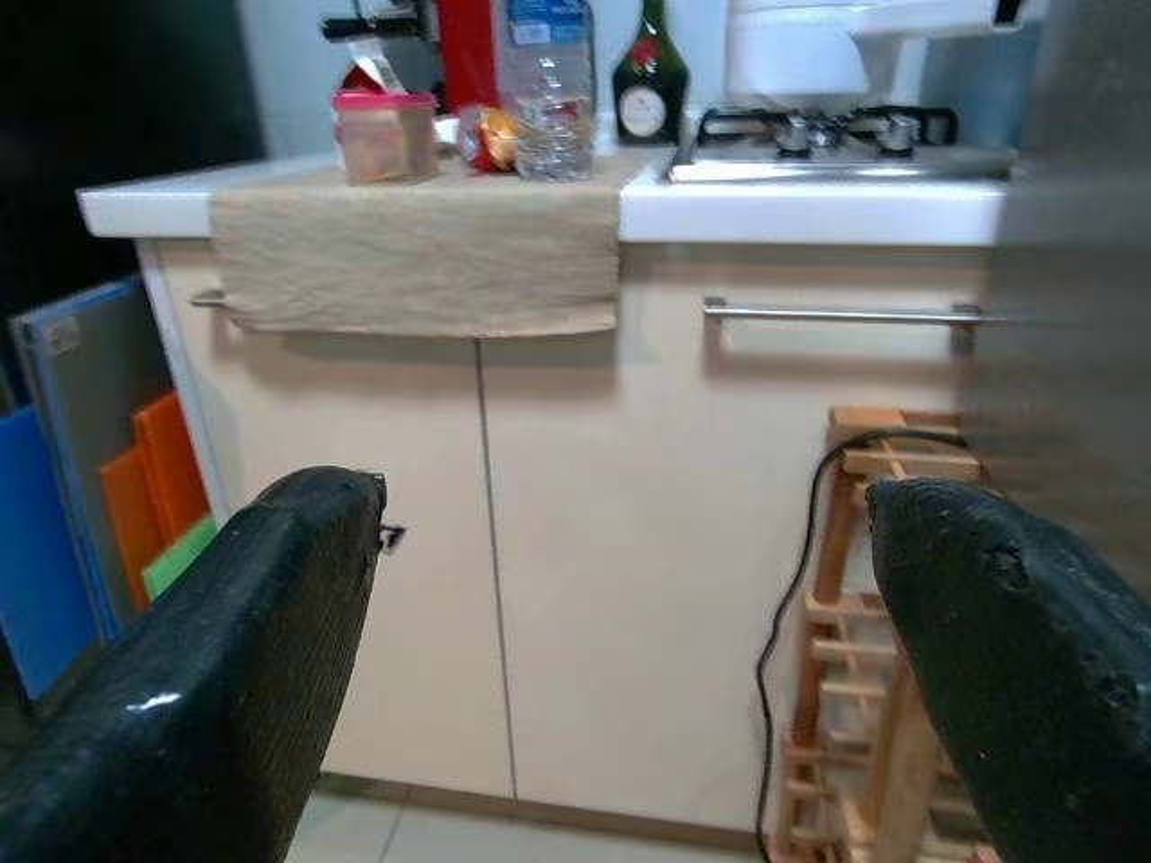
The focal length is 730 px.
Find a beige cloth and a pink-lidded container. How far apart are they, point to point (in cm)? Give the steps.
Beige cloth: at (425, 261), depth ≈ 55.7 cm
Pink-lidded container: at (382, 137), depth ≈ 56.8 cm
Offset across the image ≈ 10.6 cm
Depth offset = 56.8 − 55.7 = 1.1 cm
Straight-line distance = √(offset across the image² + depth offset²) = √(10.6² + 1.1²) = 10.7 cm
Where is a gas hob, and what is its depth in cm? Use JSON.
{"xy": [828, 144], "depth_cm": 58.8}
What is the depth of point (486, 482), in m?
0.655
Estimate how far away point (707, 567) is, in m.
0.645
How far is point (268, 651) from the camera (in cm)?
6.4
